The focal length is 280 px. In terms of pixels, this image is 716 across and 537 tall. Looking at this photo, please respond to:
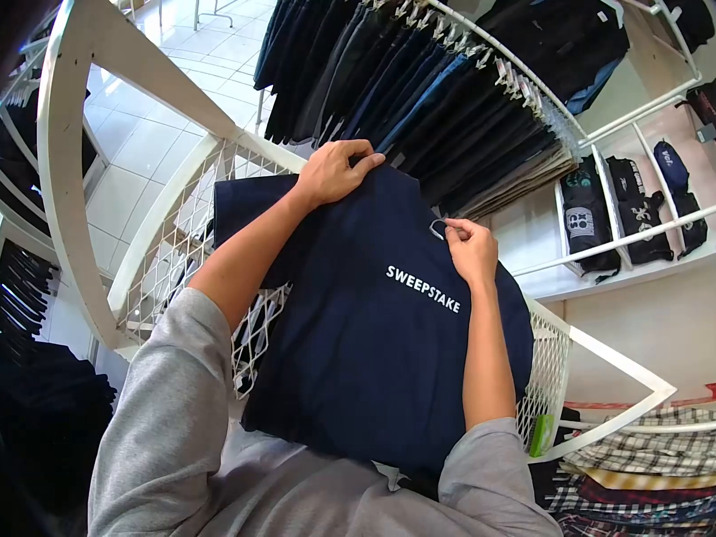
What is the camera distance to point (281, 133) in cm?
128.0

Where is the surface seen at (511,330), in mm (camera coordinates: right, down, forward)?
(291, 120, 461)

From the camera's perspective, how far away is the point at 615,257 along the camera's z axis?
2.801ft

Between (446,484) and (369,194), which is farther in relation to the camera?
(369,194)

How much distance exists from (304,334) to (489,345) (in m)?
0.261

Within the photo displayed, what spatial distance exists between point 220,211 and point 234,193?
0.110 ft

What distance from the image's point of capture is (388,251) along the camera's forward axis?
16.45 inches

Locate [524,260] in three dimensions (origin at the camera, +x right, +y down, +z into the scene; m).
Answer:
(1.156, -0.058, 1.678)

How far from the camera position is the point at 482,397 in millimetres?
346

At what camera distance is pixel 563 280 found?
1.263m

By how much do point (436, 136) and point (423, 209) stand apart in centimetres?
84.6

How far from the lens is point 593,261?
93.1cm

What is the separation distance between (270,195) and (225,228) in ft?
0.294

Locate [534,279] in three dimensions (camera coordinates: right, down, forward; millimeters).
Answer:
(1069, 72, 1435)

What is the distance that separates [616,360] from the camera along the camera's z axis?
0.397m

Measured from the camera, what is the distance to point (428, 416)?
1.255ft

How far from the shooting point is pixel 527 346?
487 millimetres

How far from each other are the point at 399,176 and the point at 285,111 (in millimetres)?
996

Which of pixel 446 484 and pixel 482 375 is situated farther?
pixel 482 375

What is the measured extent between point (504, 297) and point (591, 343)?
32.8 cm
